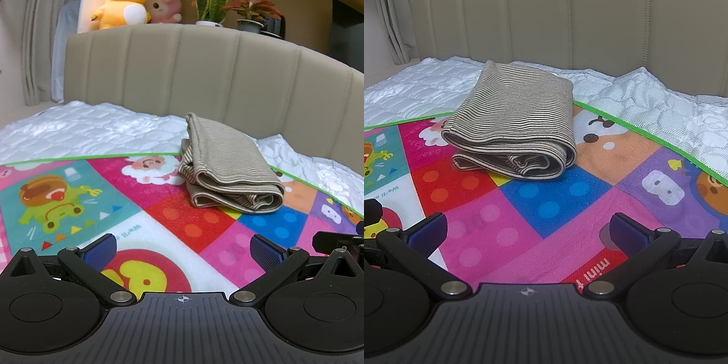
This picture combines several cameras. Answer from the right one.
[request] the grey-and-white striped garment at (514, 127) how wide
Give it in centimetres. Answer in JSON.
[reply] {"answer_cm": 15.1}
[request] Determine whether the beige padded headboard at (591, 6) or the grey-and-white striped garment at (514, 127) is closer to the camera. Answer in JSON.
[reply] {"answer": "grey-and-white striped garment"}
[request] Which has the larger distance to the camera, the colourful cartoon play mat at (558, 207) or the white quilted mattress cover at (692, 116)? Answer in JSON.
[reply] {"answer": "white quilted mattress cover"}
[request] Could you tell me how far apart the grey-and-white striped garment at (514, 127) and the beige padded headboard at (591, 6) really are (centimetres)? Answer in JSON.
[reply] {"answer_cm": 36.1}
